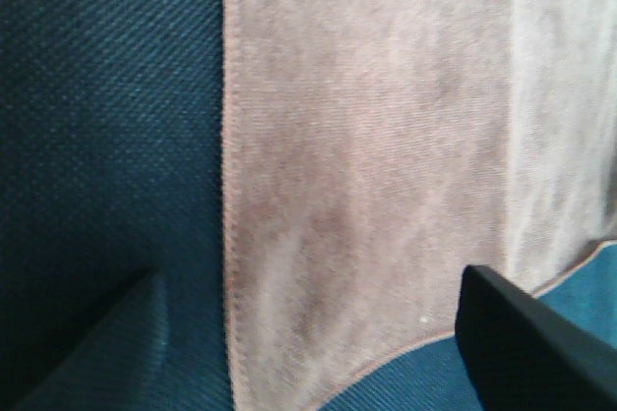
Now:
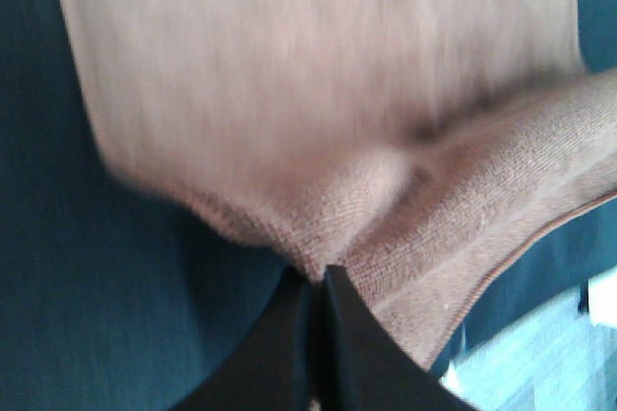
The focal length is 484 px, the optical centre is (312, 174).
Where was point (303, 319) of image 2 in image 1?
on the gripper
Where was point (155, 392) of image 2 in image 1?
out of view
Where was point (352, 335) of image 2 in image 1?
on the gripper
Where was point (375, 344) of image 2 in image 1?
on the gripper
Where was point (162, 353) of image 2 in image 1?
out of view
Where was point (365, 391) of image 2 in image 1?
on the gripper
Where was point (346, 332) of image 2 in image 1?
on the gripper
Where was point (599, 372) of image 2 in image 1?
out of view
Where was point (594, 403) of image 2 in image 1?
out of view
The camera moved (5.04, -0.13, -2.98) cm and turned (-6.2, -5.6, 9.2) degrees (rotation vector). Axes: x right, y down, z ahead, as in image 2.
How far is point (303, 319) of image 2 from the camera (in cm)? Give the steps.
In image 1: it moves with the camera, so can't triangulate
Estimated depth ≈ 9.2 cm
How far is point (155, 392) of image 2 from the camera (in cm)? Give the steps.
In image 1: out of view, so can't triangulate
Estimated depth ≈ 17.9 cm
